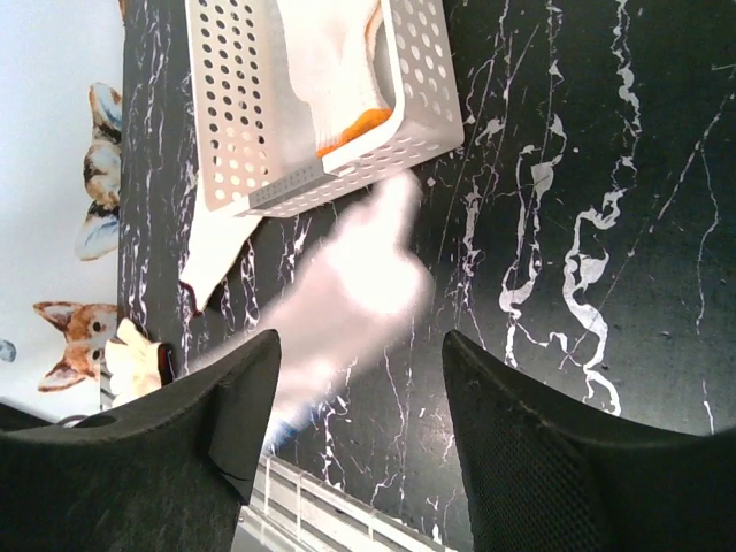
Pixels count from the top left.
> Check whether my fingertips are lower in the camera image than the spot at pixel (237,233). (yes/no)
yes
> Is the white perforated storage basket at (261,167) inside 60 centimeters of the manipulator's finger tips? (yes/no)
yes
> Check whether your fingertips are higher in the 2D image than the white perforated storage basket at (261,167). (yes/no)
no
